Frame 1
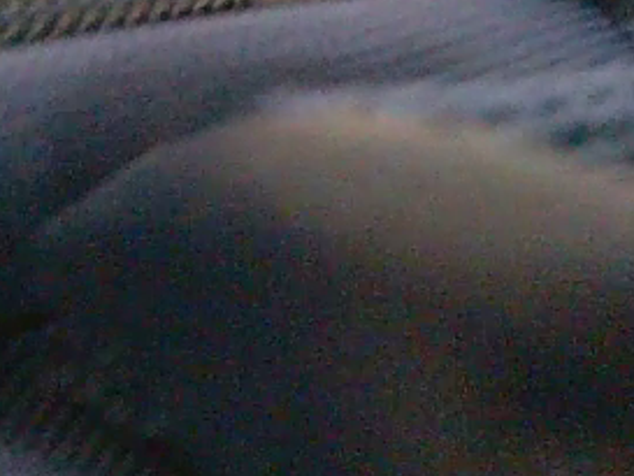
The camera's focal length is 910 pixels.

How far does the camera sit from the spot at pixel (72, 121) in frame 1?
6.9 centimetres.

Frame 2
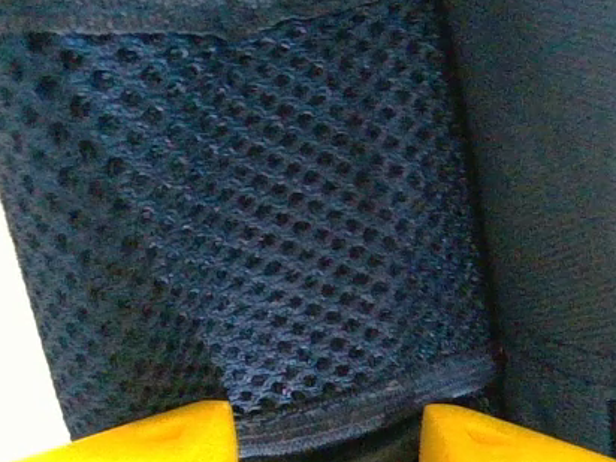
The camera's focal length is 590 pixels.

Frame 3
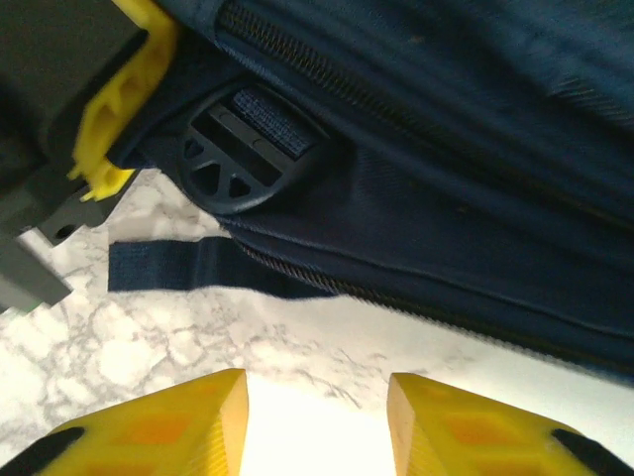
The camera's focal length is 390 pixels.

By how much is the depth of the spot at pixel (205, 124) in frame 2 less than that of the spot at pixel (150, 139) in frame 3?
2.8 centimetres.

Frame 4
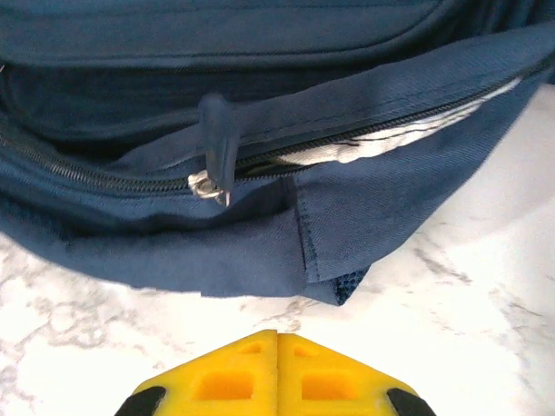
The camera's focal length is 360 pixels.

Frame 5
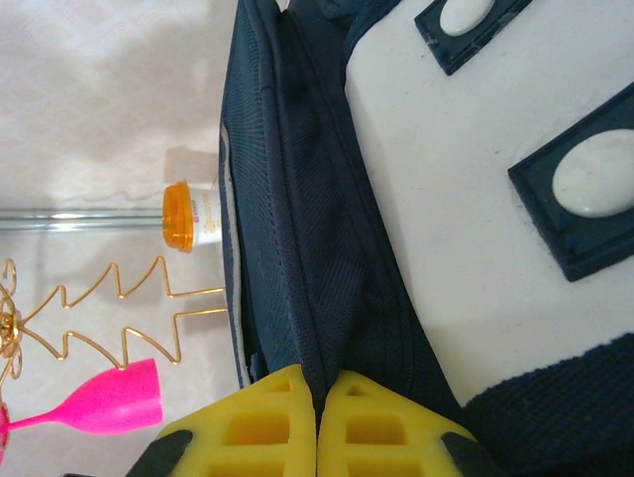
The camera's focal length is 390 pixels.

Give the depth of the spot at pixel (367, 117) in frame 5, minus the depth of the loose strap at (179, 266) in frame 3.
-7.6 centimetres.

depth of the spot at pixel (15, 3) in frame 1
7.2 centimetres.

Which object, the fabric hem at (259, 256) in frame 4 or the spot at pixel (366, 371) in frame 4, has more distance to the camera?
The fabric hem at (259, 256) in frame 4.

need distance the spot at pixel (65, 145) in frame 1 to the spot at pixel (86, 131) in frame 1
0.2 centimetres.

